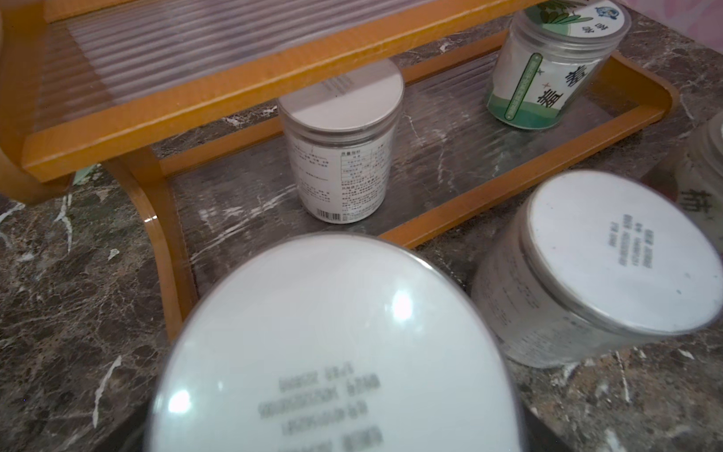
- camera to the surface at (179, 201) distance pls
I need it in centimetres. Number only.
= 27.7
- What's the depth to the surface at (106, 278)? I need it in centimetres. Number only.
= 24.1
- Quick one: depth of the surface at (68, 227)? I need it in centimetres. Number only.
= 26.3
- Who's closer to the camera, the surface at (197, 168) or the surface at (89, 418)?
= surface at (89, 418)
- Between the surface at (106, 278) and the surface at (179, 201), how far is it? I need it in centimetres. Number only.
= 8.7
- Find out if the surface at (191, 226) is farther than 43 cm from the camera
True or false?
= False
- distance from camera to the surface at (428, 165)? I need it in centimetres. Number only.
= 31.1
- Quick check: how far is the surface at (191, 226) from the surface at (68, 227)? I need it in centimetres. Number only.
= 12.5
